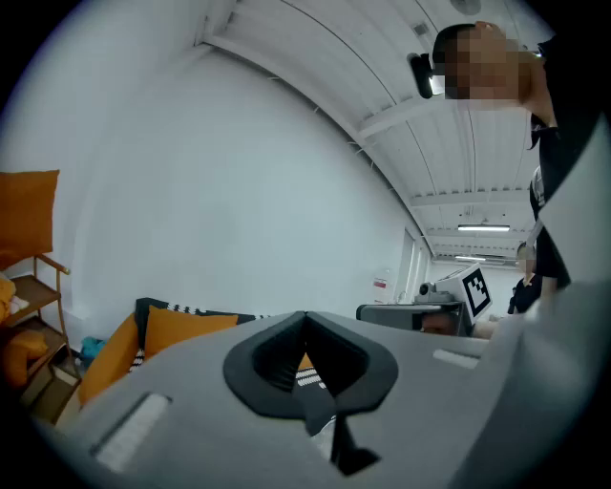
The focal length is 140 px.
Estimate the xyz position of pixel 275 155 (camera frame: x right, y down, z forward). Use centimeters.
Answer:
(-25.0, -72.6, 110.4)

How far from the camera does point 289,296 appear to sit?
1.193 m

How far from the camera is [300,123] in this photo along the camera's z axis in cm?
124.3

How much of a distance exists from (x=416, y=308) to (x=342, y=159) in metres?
1.852

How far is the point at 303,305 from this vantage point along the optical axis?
127.1 centimetres

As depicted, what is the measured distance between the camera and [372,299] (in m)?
1.726

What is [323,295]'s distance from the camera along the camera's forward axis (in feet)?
4.641

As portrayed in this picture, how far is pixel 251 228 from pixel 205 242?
1.076 feet

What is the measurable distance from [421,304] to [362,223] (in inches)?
69.31

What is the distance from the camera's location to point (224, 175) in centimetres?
88.6

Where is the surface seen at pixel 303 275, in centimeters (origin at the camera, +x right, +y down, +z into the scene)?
(-1.7, 31.2, 127.1)

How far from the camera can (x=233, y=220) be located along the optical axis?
0.935m

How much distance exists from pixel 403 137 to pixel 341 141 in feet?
2.753

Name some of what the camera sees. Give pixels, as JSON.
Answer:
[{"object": "sofa", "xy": [104, 364]}]

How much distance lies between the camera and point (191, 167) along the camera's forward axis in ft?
2.460

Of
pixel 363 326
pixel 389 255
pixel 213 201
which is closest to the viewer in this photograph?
pixel 363 326

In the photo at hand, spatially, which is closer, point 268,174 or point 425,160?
point 268,174

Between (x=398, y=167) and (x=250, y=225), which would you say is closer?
(x=250, y=225)
